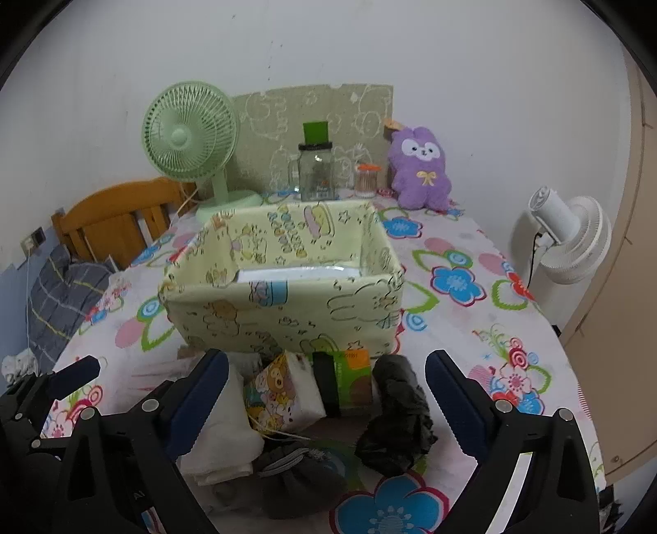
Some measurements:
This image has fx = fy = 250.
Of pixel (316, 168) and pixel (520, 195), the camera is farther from pixel (520, 195).
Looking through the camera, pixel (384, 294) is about 17.3cm away.
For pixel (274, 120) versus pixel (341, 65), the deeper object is pixel (274, 120).
